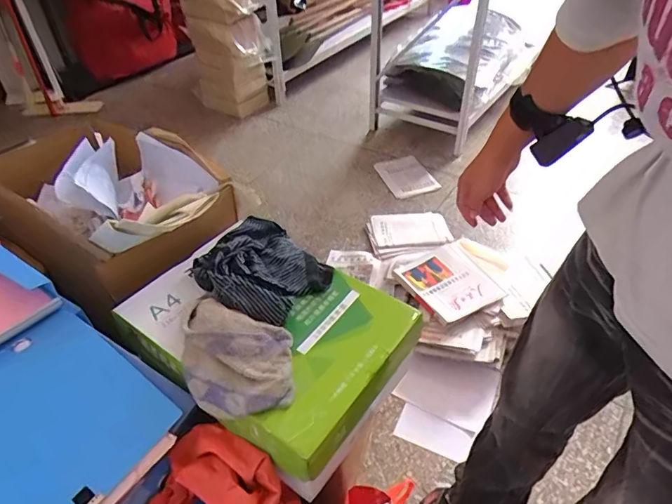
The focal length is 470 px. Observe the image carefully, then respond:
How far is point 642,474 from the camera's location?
0.495m

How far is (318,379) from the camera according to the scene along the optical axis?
0.708m

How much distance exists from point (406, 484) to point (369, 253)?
0.859 metres

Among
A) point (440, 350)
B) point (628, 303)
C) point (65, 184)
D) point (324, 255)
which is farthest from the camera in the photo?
point (324, 255)

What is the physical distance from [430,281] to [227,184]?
723mm

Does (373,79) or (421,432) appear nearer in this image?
(421,432)

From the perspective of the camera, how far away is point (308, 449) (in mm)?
619

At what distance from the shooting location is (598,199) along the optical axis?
21.53 inches

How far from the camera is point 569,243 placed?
61.81 inches

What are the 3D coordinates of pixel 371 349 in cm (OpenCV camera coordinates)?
(5.6, 15.5, 74.3)

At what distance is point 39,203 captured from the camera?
109.7 centimetres

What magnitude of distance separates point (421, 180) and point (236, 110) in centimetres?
122.2

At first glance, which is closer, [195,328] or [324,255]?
[195,328]

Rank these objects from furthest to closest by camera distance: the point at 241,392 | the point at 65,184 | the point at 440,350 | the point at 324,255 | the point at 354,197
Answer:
the point at 354,197 → the point at 324,255 → the point at 440,350 → the point at 65,184 → the point at 241,392

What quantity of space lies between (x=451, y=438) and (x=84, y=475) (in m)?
0.829

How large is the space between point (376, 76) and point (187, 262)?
1679mm

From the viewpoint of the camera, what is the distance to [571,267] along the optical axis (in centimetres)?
61.2

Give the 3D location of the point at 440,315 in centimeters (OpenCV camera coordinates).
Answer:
(29.7, 18.0, 133.1)

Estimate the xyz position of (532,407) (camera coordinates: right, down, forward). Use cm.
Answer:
(30.7, 24.3, 73.4)

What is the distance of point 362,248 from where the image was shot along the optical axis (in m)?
1.724

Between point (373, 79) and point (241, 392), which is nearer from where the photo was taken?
point (241, 392)

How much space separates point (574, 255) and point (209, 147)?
7.989 ft

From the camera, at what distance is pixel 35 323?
73.6 cm
